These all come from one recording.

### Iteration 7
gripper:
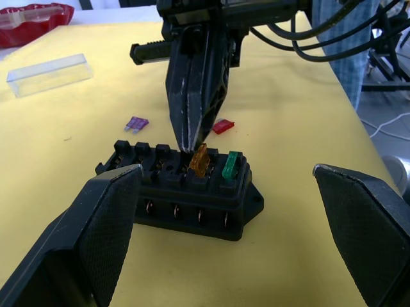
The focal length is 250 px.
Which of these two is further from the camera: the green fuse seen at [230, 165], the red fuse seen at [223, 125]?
the red fuse
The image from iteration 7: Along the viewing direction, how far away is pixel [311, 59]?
12.3 inches
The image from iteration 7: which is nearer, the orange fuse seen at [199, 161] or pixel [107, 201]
pixel [107, 201]

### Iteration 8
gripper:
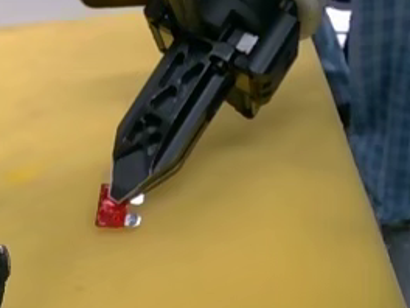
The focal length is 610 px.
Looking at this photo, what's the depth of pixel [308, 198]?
10.8 inches
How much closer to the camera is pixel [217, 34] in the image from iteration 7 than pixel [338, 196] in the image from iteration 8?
4.9 inches
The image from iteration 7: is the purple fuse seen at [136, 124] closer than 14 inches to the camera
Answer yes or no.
yes
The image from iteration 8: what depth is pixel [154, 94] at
10.9 inches
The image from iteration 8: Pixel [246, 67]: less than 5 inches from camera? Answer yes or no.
no
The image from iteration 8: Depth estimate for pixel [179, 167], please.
11.1 inches
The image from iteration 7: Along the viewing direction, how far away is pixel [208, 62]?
5.6 inches
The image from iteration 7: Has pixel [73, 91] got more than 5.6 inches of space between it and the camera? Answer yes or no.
yes
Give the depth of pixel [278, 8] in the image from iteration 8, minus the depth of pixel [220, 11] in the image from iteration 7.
5.0 inches
